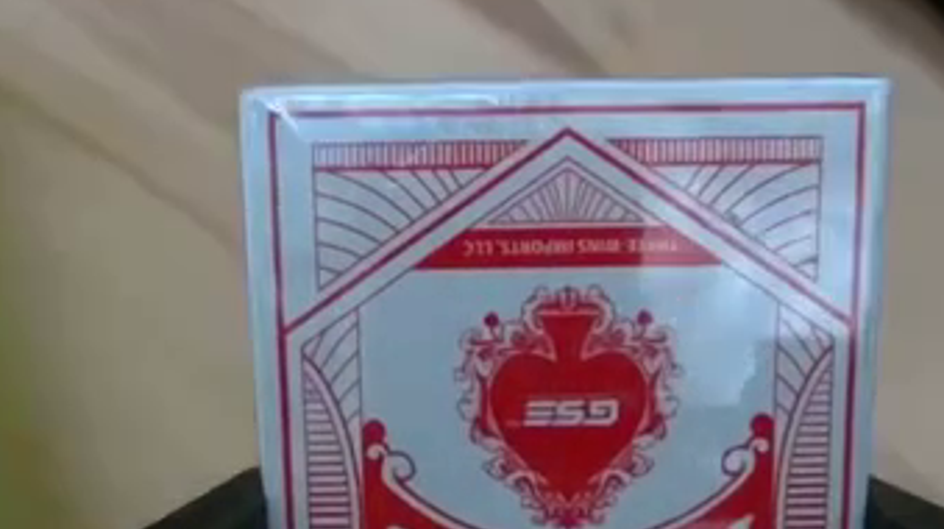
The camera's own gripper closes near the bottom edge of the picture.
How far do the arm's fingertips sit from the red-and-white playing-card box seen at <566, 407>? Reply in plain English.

Distance from the fingertips to the red-and-white playing-card box seen at <566, 407>: 2.0 cm.

